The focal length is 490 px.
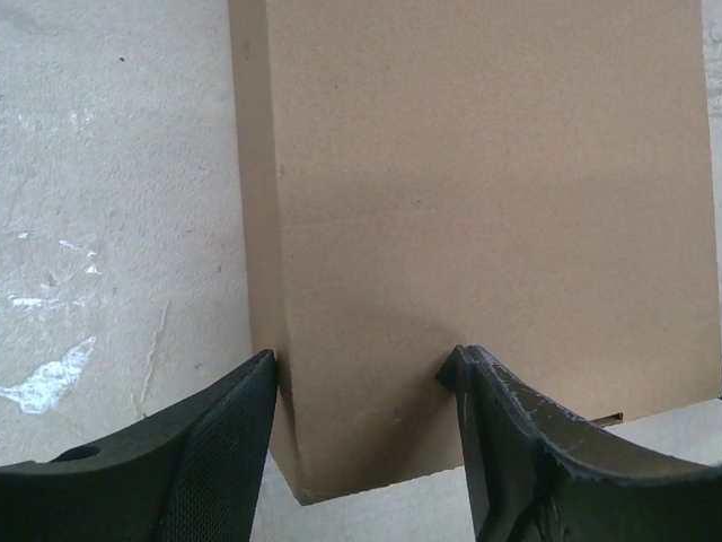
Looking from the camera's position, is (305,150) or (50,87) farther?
(50,87)

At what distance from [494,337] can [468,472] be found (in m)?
0.045

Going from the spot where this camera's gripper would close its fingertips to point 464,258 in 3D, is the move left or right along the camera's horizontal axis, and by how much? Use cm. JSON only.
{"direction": "right", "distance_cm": 2.8}

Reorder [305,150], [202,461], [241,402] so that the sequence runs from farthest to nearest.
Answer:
1. [305,150]
2. [241,402]
3. [202,461]

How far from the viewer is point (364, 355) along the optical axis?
5.41 inches

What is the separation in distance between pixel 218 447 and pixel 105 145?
0.127m

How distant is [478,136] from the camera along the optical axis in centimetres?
15.1

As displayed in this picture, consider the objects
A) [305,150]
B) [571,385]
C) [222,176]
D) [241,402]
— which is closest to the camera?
[241,402]

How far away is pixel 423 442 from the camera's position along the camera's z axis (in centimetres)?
14.2

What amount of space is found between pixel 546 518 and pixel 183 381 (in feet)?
0.480

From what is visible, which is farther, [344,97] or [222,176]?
[222,176]

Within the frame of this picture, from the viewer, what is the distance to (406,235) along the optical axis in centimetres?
14.2

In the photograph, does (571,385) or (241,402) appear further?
(571,385)

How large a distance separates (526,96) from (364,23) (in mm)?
58

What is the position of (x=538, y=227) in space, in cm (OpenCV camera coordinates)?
(5.9, -1.4, 15.7)

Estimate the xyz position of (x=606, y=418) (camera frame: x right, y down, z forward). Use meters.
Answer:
(0.088, 0.052, 0.165)

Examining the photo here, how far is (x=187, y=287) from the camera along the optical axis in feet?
0.595

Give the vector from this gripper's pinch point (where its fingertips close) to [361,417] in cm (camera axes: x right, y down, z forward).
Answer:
(-0.4, 1.6, -1.1)

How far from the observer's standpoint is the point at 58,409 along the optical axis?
0.167 meters

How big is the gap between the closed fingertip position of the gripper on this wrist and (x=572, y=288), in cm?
7.2

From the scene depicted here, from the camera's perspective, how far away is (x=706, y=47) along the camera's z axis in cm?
28.4

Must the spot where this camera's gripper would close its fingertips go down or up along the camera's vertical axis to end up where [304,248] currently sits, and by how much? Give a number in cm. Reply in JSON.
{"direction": "up", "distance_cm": 3.2}

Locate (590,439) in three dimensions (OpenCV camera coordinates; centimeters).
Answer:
(3.9, 2.8, 7.8)

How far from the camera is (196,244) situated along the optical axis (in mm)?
183

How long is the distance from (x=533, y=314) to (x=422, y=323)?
40mm

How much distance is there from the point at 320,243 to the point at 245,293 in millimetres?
64

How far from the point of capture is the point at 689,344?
0.179m
